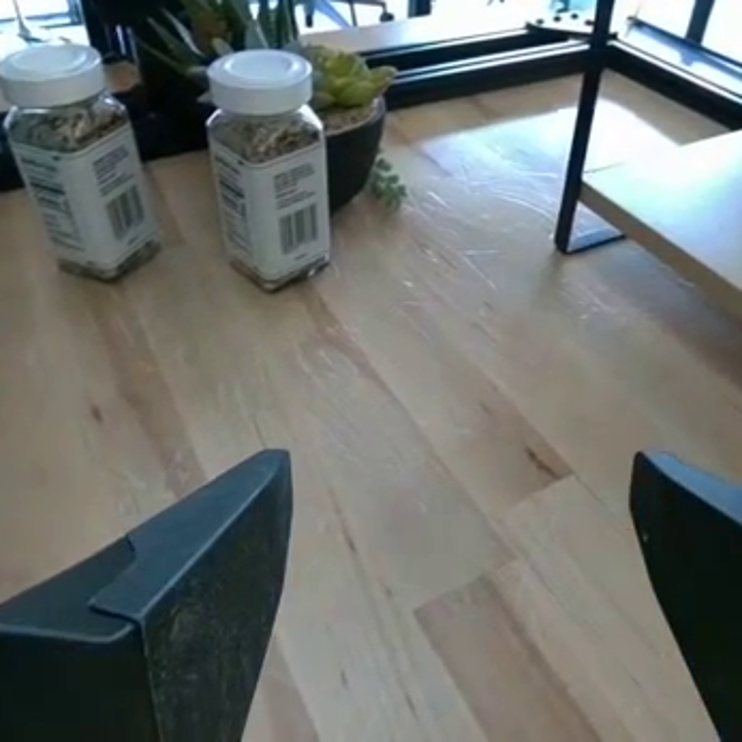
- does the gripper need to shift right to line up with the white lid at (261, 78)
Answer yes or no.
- No
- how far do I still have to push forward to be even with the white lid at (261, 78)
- 0.223 m more.
